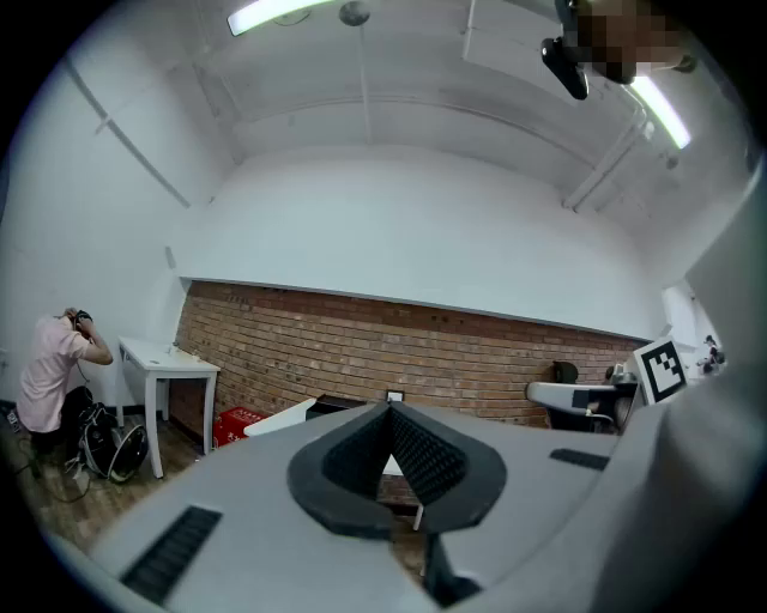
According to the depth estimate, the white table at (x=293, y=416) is 0.70 meters from the camera.
